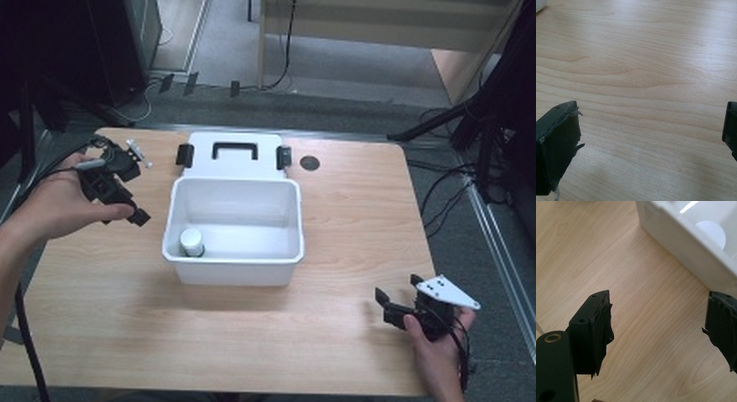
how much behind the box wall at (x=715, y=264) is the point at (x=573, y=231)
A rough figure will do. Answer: 0.11 meters
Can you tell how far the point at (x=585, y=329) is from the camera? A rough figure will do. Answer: 0.07 meters
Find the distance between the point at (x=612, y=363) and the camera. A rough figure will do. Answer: 0.26 meters
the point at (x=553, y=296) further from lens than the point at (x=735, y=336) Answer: yep
